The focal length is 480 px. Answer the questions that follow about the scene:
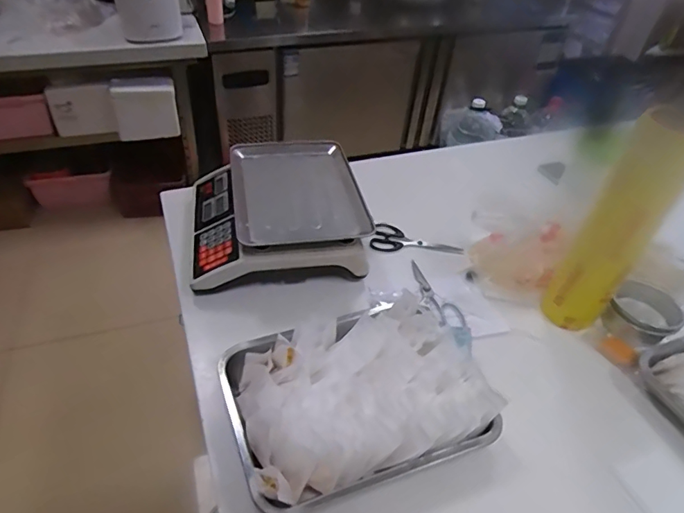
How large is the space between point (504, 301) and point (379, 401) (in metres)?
0.380

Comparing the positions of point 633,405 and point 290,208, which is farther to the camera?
point 290,208

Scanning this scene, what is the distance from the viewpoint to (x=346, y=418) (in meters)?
0.625

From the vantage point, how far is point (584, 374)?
30.65 inches

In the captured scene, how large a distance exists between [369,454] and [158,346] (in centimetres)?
148.8

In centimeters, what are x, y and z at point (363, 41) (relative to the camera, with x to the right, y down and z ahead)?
(9.4, -96.9, 218.5)

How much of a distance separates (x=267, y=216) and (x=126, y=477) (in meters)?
1.504

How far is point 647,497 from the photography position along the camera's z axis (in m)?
0.644

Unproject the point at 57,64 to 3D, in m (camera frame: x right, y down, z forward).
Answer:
(-1.239, -0.836, 2.013)

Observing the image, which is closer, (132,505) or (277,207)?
(277,207)

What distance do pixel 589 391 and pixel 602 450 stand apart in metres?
0.098

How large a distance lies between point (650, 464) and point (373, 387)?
38.3 centimetres

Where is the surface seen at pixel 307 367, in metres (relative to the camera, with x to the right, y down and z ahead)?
(-0.051, 0.159, 0.688)

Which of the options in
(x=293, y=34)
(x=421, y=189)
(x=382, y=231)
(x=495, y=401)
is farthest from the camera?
(x=293, y=34)

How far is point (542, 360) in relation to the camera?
2.583 ft

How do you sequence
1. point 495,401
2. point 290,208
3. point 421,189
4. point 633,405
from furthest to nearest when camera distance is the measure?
point 421,189
point 290,208
point 633,405
point 495,401

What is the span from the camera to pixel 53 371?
176.3 centimetres

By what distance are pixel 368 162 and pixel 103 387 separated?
134.6 centimetres

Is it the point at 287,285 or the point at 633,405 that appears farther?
the point at 287,285

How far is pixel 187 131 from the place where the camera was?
7.133ft

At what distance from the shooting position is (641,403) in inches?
29.55

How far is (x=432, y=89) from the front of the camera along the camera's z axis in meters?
2.410

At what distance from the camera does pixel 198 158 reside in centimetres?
231.8
